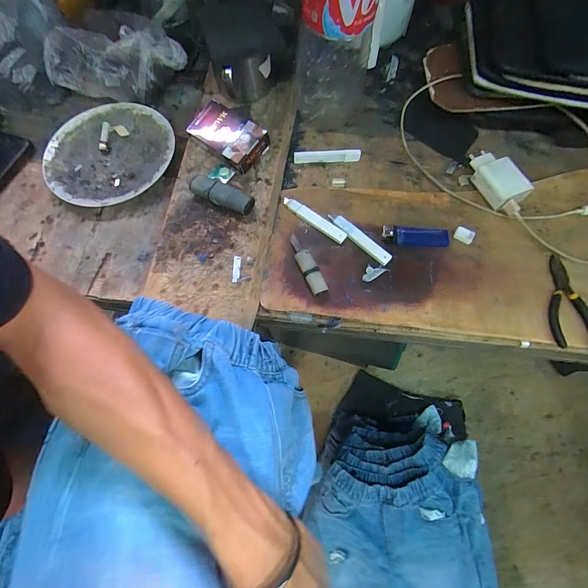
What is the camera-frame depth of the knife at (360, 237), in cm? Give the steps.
Opposite edges: (329, 214), (388, 263)
Real size across the line of sight ≈ 9.5 cm
Size in the image = sqrt((388 - 329)^2 + (263 - 214)^2) = 77 px
Focal length ≈ 330 px
Depth = focal length * real size / size in the image = 330 * 9.5 / 77 = 40.7 cm
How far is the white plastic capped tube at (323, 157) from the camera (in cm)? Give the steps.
Opposite edges: (293, 158), (361, 155)
Real size across the line of sight ≈ 9.4 cm
Size in the image = sqrt((361 - 293)^2 + (158 - 155)^2) = 68 px
Depth = focal length * real size / size in the image = 330 * 9.4 / 68 = 45.6 cm
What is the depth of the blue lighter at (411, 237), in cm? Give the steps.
Opposite edges: (381, 235), (450, 239)
Real size across the line of sight ≈ 8.4 cm
Size in the image = sqrt((450 - 381)^2 + (239 - 235)^2) = 69 px
Depth = focal length * real size / size in the image = 330 * 8.4 / 69 = 40.2 cm
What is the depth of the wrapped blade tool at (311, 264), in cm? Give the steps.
Opposite edges: (292, 234), (321, 294)
Real size across the line of sight ≈ 7.9 cm
Size in the image = sqrt((321 - 292)^2 + (294 - 234)^2) = 67 px
Depth = focal length * real size / size in the image = 330 * 7.9 / 67 = 38.9 cm
